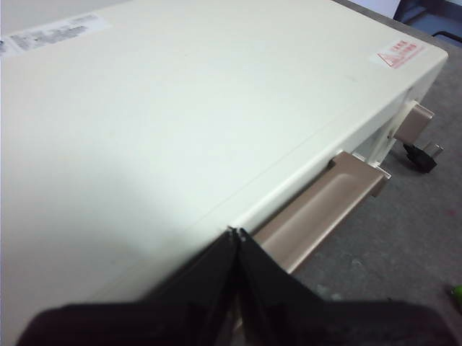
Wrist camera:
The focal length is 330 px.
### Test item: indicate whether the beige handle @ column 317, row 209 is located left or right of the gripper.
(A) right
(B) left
A

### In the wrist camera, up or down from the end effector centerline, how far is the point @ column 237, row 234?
Up by 0.7 cm.

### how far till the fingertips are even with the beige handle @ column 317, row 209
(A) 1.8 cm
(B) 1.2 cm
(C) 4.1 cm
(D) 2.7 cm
C

